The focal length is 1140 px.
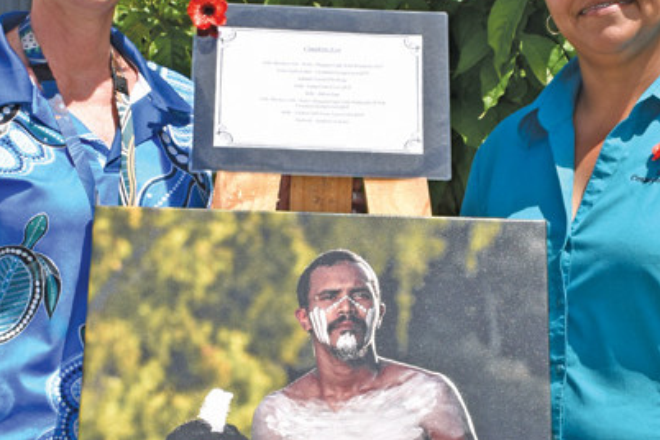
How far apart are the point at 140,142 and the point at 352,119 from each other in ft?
1.26

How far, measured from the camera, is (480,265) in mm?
1768

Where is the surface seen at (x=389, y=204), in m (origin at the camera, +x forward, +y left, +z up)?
(1.89, -0.10, 0.03)

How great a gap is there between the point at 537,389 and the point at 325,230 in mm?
408

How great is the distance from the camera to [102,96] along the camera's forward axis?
203 cm

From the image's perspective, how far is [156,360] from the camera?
1.71 meters

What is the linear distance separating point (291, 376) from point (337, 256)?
0.64 ft

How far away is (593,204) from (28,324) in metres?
0.95

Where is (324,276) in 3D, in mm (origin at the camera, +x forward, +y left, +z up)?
(1755, 9, -87)

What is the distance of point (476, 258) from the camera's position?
177 centimetres

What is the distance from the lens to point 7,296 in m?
1.79

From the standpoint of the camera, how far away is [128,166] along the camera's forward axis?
1.92 metres

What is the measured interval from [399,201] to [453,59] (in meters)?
1.10

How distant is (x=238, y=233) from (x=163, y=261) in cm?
12

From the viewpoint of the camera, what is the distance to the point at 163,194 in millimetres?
1968

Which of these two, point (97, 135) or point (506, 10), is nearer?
point (97, 135)

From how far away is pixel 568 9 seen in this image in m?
2.04

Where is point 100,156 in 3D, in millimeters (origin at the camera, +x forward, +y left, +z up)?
(1917, 384, 106)

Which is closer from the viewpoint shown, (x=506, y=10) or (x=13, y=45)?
(x=13, y=45)

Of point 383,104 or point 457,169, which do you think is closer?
point 383,104

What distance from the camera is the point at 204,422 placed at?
1713mm
